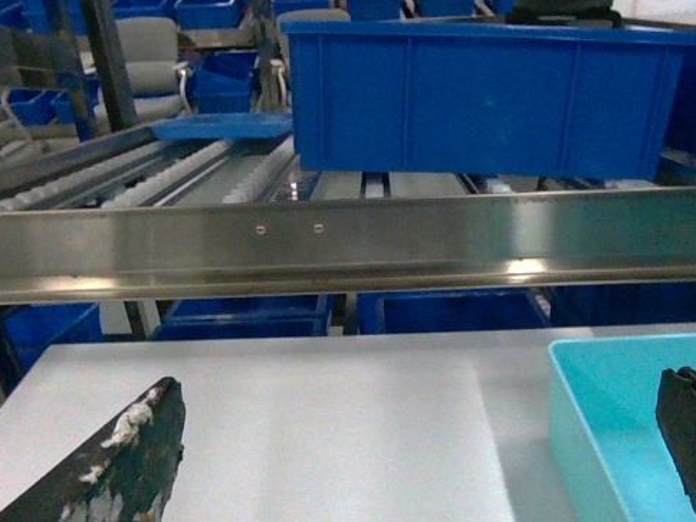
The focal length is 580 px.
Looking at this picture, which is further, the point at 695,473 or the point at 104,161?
the point at 104,161

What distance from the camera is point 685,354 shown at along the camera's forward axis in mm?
465

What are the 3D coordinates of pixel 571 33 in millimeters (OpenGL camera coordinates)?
(240, 245, -616)

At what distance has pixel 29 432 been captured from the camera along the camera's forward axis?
21.80 inches

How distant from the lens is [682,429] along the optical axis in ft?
0.318

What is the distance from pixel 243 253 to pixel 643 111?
1.563 feet

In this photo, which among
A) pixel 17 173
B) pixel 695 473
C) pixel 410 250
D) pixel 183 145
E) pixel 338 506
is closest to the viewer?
pixel 695 473

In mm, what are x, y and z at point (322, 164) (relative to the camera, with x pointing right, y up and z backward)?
(-30, 116, -706)

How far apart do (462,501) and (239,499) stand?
176mm

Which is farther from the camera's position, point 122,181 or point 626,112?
point 122,181

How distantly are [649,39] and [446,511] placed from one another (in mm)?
523

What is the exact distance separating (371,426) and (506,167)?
1.162ft

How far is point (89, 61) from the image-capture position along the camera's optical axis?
128.5 cm

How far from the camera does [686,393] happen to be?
95 mm

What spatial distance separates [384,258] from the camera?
573 millimetres

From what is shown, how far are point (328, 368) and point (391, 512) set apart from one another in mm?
191

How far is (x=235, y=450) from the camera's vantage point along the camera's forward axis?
51.4cm

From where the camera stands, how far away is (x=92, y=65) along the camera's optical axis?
129.5 centimetres

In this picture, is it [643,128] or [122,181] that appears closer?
[643,128]

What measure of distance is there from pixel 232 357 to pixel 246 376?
1.58 inches

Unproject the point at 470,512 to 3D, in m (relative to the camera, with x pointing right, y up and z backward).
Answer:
(0.094, -0.193, -0.438)

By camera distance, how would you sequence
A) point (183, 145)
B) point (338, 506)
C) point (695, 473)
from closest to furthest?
1. point (695, 473)
2. point (338, 506)
3. point (183, 145)

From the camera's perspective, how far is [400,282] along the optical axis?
58.3 cm
